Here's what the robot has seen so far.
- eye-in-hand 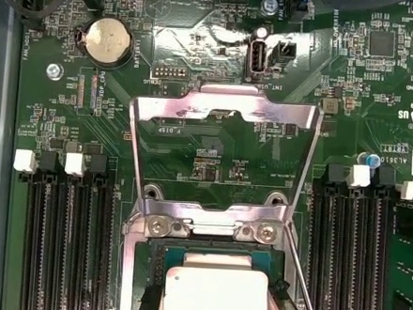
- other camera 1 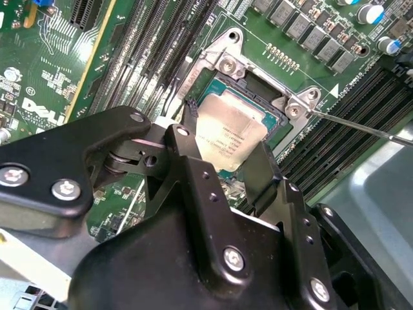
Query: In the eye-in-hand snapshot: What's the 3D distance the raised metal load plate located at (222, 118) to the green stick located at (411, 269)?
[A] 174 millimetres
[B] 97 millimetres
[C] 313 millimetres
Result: B
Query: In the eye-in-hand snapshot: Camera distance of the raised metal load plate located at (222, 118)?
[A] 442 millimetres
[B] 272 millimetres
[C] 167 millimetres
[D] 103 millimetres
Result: C
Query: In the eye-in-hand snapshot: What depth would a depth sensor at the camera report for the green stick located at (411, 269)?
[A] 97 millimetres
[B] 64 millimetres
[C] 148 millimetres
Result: C
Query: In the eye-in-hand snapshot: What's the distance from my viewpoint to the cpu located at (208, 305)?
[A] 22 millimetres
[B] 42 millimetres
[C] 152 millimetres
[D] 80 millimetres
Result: C
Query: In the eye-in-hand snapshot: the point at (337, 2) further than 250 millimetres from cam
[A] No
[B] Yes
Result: A
